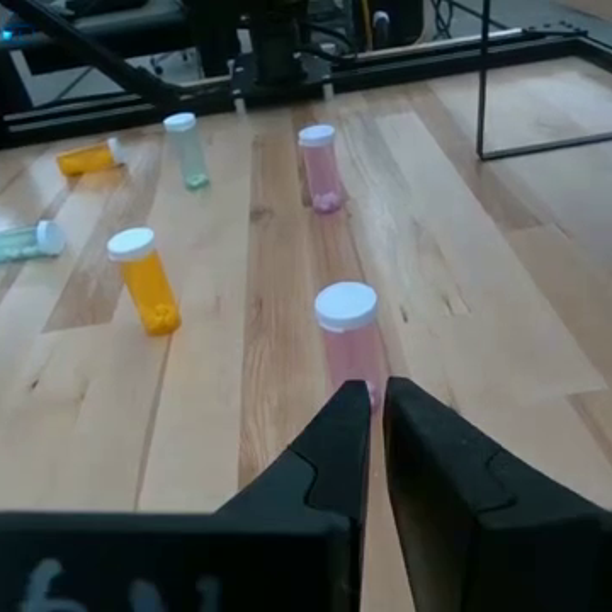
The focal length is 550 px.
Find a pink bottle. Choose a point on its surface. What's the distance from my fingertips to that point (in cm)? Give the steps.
Where the fingertips would meet: at (378, 401), depth ≈ 10.9 cm
Pink bottle: at (345, 345), depth ≈ 23.3 cm
Forward = object depth - fingertip depth = 23.3 - 10.9 = 12.4 cm
Right of the fingertips ≈ -0.2 cm
Down from the fingertips ≈ -0.2 cm
Distance = sqrt(forward^2 + right^2 + down^2) = sqrt(12.4^2 + (-0.2)^2 + (-0.2)^2) = 12.4 cm
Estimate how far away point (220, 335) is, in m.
0.325
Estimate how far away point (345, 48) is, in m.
0.716
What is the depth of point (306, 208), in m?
0.440
